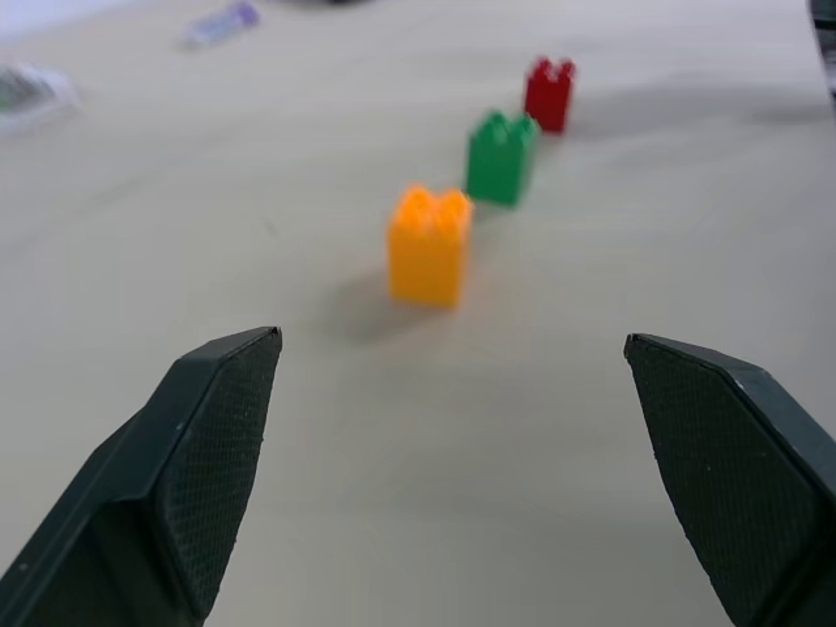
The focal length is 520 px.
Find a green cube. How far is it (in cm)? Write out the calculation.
Pixel: (500, 160)
Edges: (492, 201), (507, 119)
Span in the image = √((507 − 492)² + (201 − 119)²) = 83 px
Real span ≈ 4.4 cm
Distance = focal length × real span / span in the image = 520 × 4.4 / 83 = 27.6 cm
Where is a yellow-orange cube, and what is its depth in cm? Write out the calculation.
Pixel: (431, 225)
Edges: (419, 304), (433, 195)
Span in the image = √((433 − 419)² + (304 − 195)²) = 110 px
Real span ≈ 4.6 cm
Distance = focal length × real span / span in the image = 520 × 4.6 / 110 = 21.7 cm
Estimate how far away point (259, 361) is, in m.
0.091
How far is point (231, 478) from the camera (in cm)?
7.5
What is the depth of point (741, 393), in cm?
7.0
